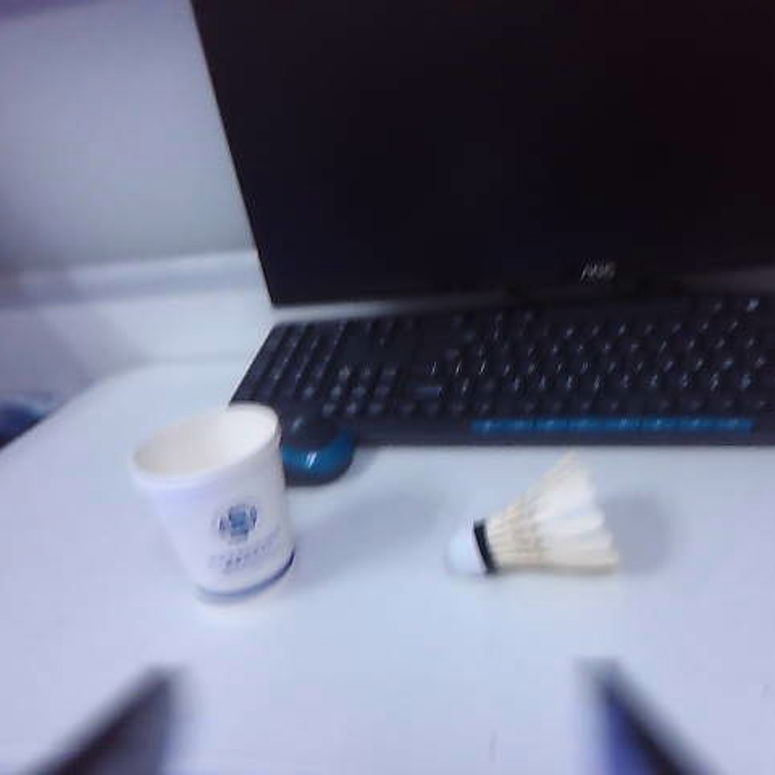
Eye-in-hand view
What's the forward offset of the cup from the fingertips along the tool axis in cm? 21.1 cm
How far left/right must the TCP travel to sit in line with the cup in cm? left 11.4 cm
